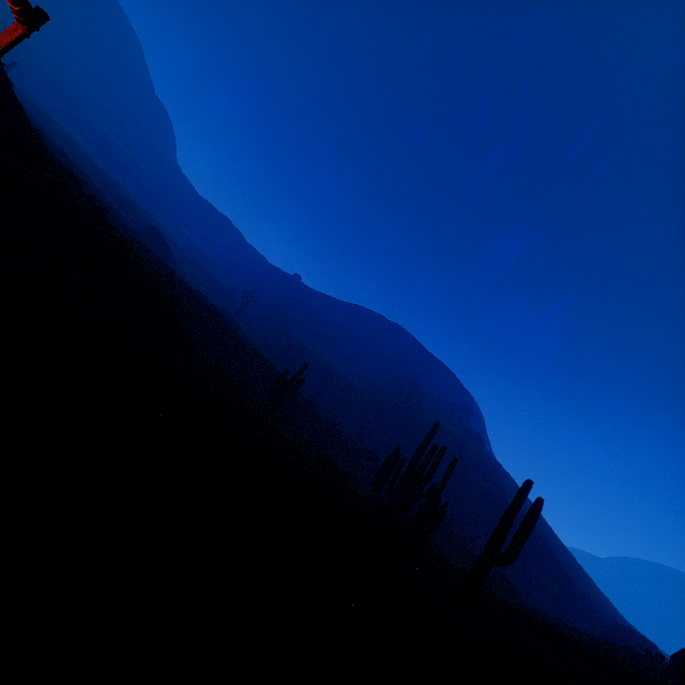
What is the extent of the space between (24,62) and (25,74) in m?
2.60

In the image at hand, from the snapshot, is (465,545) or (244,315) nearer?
(465,545)

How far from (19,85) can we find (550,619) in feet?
368

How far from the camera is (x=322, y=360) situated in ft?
210

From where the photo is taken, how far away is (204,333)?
81.3ft

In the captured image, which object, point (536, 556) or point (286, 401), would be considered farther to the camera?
point (536, 556)

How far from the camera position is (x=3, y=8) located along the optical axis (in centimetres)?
7300

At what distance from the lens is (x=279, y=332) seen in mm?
64625

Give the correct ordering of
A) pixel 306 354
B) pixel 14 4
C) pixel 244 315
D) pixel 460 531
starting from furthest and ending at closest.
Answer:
pixel 244 315 → pixel 306 354 → pixel 460 531 → pixel 14 4

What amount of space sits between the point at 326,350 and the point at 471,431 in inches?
1285

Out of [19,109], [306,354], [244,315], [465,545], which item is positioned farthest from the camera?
[244,315]

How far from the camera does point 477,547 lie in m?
36.1

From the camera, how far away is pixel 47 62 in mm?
78000

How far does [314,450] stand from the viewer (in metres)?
24.9

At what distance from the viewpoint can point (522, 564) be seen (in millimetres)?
37656

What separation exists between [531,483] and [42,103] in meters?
106

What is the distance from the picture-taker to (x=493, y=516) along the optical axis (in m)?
42.7

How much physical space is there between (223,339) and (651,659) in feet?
101

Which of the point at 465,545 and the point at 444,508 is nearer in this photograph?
the point at 444,508

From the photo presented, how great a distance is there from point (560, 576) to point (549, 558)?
227 cm

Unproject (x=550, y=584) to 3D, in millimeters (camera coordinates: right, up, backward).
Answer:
(22584, -26300, -37156)

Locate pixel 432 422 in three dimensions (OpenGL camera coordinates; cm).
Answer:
(1576, -1390, -5969)

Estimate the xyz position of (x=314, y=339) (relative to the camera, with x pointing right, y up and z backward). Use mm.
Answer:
(-6102, 576, -73688)
